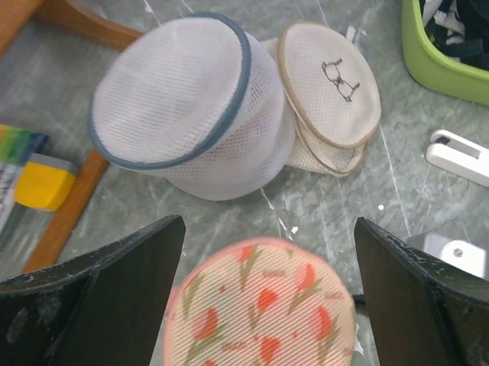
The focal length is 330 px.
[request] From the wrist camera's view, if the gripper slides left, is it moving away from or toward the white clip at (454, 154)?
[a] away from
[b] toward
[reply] a
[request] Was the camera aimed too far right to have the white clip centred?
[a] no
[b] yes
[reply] a
